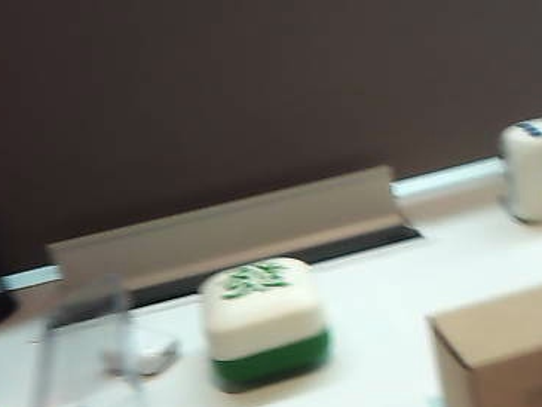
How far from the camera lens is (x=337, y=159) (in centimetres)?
75.7

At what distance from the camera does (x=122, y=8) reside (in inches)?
26.95

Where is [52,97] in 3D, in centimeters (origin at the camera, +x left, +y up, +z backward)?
(21.0, 10.2, -70.5)

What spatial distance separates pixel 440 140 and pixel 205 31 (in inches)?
11.03

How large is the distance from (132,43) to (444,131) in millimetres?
343

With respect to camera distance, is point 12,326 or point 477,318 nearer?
point 477,318

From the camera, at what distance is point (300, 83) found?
72.5 cm

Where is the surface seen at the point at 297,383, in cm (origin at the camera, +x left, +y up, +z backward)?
(-1.8, -12.6, -46.2)

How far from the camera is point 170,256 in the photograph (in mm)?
725

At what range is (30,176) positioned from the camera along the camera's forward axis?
0.728m

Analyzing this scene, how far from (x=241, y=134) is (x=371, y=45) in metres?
0.167

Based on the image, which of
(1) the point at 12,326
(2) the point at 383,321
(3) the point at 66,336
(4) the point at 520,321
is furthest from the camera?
(1) the point at 12,326

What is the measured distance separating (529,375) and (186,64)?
0.494 metres

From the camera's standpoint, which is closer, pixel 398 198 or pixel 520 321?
pixel 520 321

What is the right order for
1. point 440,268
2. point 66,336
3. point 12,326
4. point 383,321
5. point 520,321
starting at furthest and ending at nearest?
point 12,326 → point 66,336 → point 440,268 → point 383,321 → point 520,321

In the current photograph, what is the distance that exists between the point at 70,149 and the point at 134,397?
0.314 metres

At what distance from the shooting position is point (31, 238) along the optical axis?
0.750 m

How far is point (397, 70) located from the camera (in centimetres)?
73.1

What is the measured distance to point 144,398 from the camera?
19.50 inches

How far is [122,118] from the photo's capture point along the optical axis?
71.8 cm

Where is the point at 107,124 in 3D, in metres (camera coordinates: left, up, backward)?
(0.163, 0.079, -0.718)

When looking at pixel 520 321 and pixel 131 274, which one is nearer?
pixel 520 321

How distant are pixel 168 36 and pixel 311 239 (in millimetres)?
246
